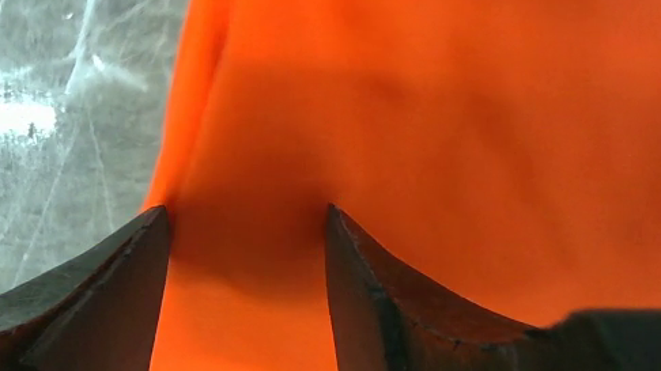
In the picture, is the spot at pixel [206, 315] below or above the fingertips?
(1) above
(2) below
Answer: 2
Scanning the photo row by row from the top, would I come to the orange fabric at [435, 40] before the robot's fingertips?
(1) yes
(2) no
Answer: 1
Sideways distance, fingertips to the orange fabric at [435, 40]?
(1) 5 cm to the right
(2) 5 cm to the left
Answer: 1
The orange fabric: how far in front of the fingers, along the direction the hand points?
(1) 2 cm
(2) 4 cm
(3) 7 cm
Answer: 2
